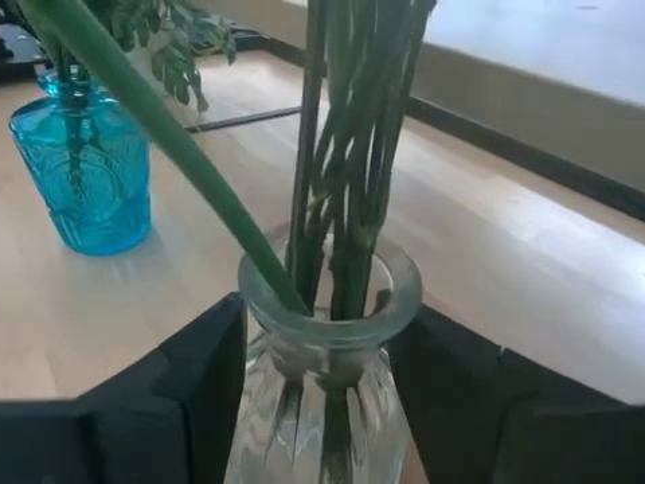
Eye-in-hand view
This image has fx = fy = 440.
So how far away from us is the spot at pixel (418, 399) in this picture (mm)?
89mm.

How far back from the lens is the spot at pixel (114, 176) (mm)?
226mm.

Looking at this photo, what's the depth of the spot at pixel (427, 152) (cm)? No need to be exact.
40cm.

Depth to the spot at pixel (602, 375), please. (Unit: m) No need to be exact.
0.22m.

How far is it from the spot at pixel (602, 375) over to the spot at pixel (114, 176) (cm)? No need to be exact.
26cm.

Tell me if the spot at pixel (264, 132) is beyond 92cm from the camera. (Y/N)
N.

